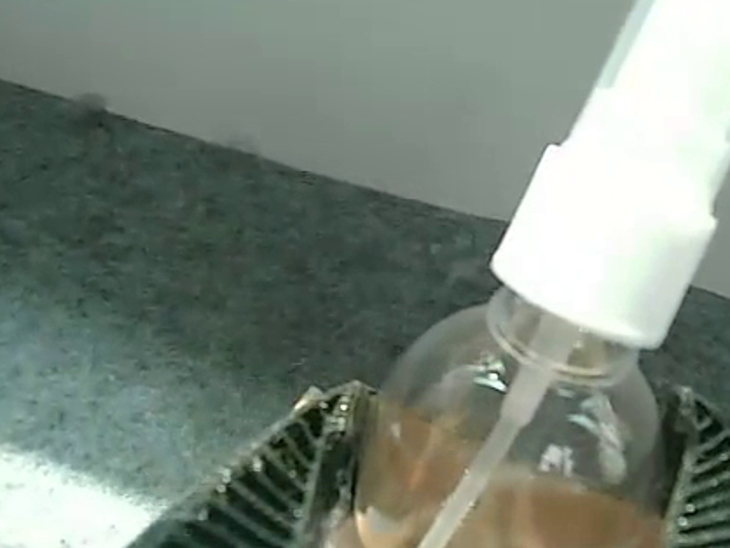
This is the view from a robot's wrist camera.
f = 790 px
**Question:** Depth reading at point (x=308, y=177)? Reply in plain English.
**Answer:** 29.7 centimeters or so.

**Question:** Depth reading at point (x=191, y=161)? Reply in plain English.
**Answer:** 29.9 centimeters or so.

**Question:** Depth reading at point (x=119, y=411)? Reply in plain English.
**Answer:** 21.4 centimeters or so.

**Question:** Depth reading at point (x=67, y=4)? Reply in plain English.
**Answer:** 29.6 centimeters or so.

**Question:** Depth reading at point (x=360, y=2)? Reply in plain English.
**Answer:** 25.1 centimeters or so.

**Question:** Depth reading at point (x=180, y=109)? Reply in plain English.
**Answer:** 30.5 centimeters or so.

